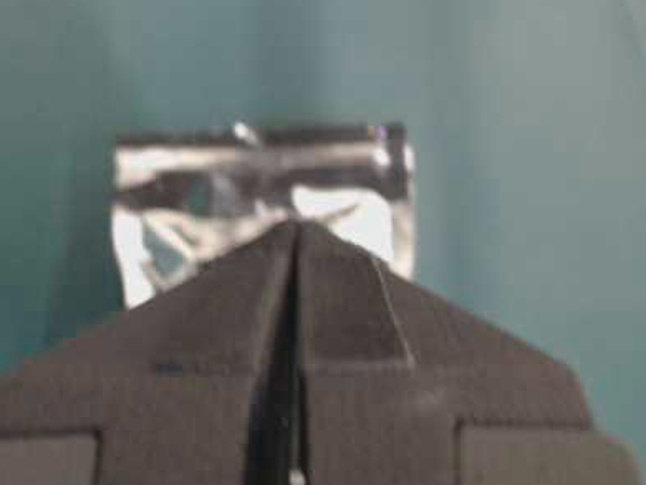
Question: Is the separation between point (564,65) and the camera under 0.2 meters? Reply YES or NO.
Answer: NO.

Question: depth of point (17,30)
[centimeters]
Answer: 44.9

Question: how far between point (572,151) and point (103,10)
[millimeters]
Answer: 209

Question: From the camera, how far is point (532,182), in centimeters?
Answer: 42.1

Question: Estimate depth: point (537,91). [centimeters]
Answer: 44.6

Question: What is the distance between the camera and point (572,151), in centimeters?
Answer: 43.0

